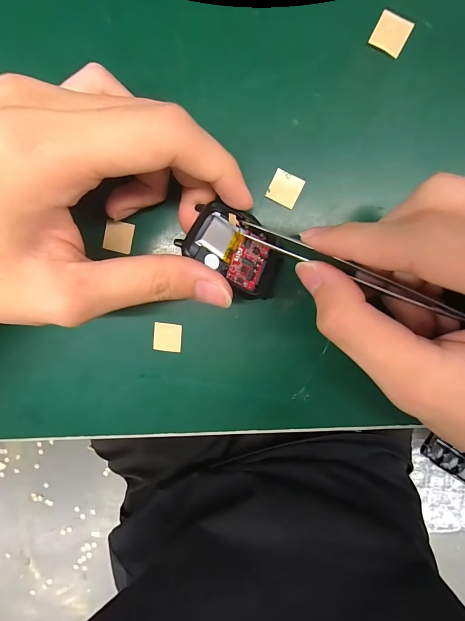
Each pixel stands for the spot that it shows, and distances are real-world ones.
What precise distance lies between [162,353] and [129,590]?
19.6 cm

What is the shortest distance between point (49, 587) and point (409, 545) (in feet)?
4.495

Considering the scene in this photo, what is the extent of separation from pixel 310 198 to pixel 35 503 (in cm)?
137.2

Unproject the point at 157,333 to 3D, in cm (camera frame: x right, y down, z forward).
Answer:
(-4.2, 1.2, 16.8)

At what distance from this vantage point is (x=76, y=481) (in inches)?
41.46

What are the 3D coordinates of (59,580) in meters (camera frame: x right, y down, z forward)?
(-0.612, 0.954, 1.087)

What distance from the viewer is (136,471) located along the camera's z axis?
1.162ft

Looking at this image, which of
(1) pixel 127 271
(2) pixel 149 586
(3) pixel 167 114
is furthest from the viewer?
(2) pixel 149 586

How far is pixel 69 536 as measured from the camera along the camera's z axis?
1053 millimetres

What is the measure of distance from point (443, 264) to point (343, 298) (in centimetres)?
3.4

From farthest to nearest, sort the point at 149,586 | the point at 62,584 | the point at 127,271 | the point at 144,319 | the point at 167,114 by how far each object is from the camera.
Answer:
the point at 62,584 → the point at 149,586 → the point at 144,319 → the point at 127,271 → the point at 167,114

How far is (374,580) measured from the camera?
25.1 cm

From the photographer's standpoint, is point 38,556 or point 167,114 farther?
point 38,556

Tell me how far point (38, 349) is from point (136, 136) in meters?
0.133

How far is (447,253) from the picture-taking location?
3.67 inches

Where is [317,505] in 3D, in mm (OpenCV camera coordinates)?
(86, 196, 309)

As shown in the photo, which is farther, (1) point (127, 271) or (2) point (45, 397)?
(2) point (45, 397)

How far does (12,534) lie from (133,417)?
1.419 meters

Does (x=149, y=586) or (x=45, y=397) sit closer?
(x=45, y=397)

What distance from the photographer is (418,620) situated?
224mm

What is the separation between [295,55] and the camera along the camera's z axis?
14.5 cm

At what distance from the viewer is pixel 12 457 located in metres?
1.041

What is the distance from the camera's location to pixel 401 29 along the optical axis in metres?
0.138
